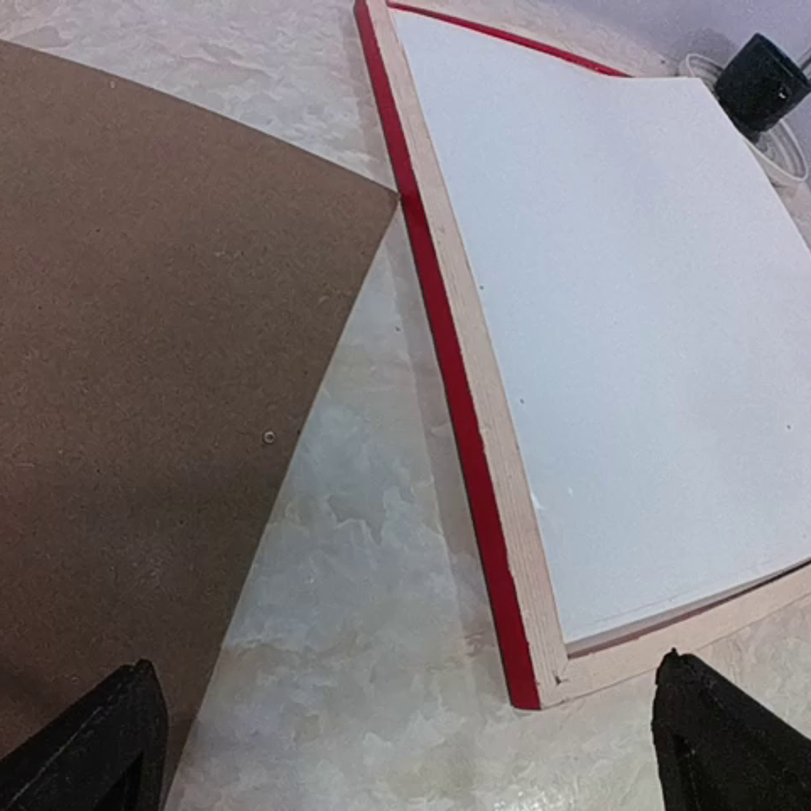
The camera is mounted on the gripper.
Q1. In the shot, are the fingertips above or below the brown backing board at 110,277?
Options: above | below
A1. below

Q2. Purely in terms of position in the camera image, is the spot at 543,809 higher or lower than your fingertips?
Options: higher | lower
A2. lower

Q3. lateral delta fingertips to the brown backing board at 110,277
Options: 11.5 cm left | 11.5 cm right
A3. 11.5 cm left

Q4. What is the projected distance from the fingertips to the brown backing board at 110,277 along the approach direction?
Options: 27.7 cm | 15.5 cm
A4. 15.5 cm

